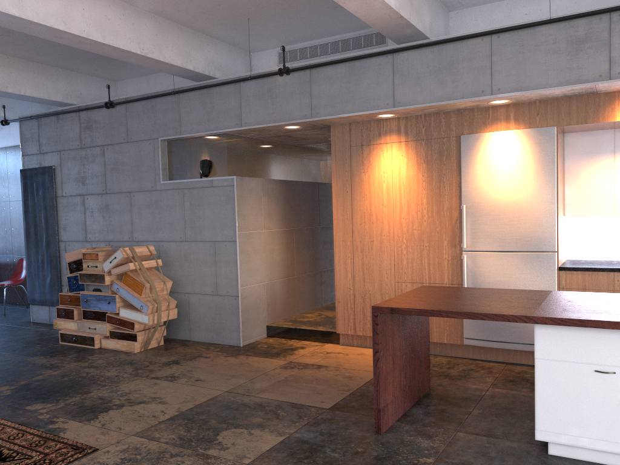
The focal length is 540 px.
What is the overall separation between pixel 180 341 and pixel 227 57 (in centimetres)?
386

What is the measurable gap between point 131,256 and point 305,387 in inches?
117

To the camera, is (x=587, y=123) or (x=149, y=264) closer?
(x=587, y=123)

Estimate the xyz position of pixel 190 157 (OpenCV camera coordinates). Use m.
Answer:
(-1.89, -1.15, 7.13)

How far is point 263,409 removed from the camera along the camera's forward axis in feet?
15.0

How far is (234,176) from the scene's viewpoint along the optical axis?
666 cm

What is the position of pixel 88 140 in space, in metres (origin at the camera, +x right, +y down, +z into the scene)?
(-3.60, -1.53, 7.91)

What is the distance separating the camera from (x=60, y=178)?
8.28 m

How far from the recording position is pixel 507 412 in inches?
170

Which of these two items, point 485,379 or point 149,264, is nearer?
point 485,379

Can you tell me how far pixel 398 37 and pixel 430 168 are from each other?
1428 mm

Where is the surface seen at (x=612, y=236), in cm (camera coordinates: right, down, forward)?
(304, -8, 584)

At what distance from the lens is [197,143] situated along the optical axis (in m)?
7.06

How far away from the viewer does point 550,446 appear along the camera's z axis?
3573mm

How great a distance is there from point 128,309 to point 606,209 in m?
5.64

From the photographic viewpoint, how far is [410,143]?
19.9ft

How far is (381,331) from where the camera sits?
3.97 m

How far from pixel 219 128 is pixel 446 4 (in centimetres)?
306

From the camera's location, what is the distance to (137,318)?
21.6ft

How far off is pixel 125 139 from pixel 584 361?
6518mm

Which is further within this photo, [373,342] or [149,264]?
[149,264]

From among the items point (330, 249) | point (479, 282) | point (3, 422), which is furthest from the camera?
point (330, 249)

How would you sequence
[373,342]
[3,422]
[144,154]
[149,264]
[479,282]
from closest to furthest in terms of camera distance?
[373,342] → [3,422] → [479,282] → [149,264] → [144,154]
